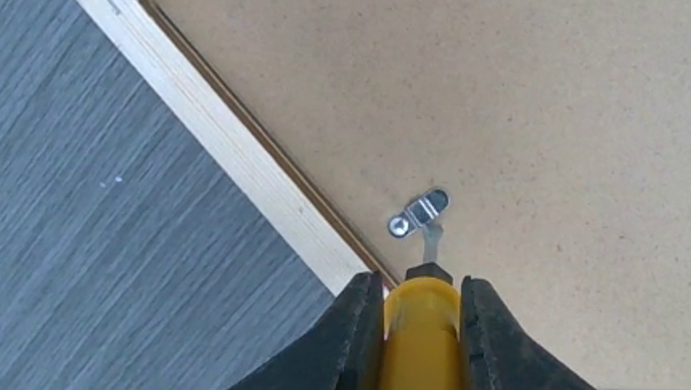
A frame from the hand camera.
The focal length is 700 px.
How far do you reckon the spot at pixel (425,196) is from the spot at pixel (63,98) in cm? Digits only. 13.2
How far do you reckon the spot at pixel (327,174) is from the spot at pixel (404,212) in cm? Digits only. 2.8
How far do you reckon the spot at pixel (605,203) is from the spot at pixel (155,255) in cm? Digits only. 15.6
How far is the spot at pixel (327,174) from where the picture was taken in cm? Digits only. 22.7
So is the spot at pixel (434,73) further from the camera than 50 cm, would you say? (yes/no) No.
I'd like the distance from the camera to the spot at pixel (63,98). Use cm. Digits only. 25.4
